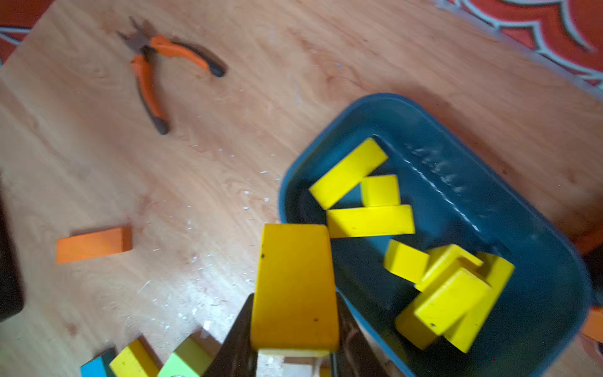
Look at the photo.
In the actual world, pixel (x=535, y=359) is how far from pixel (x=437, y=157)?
16.6cm

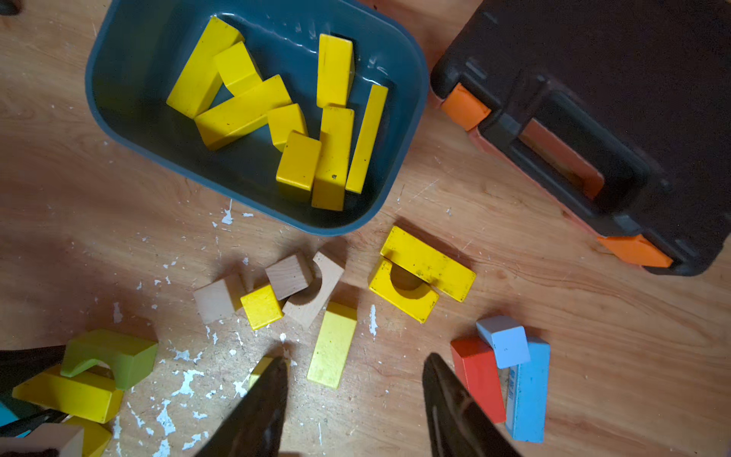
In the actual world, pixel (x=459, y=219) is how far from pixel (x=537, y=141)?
9.7cm

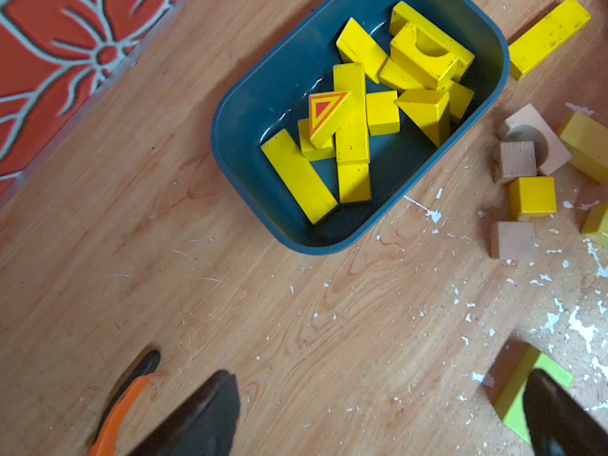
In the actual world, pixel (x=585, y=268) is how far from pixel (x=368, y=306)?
19.8cm

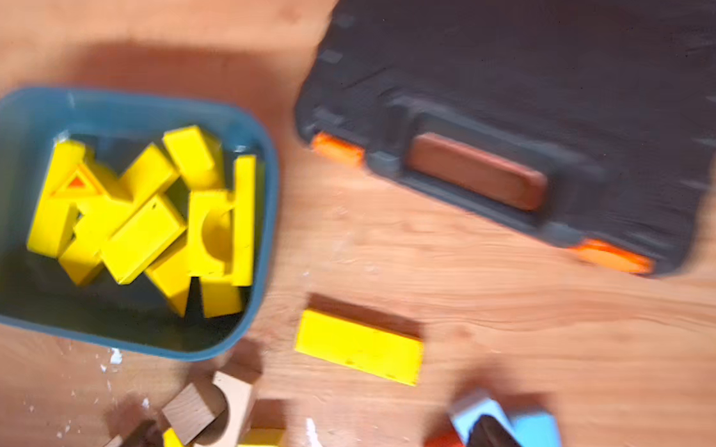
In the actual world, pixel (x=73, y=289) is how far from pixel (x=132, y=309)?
5.8cm

